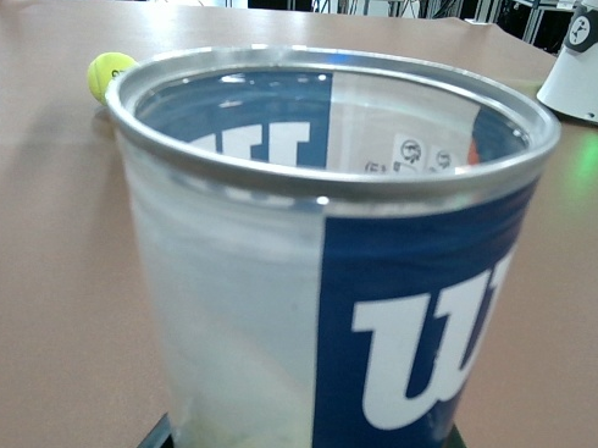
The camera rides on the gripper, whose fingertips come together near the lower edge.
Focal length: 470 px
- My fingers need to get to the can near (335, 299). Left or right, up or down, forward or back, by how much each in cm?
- 1.0 cm to the right, 6.4 cm up, 8.2 cm back
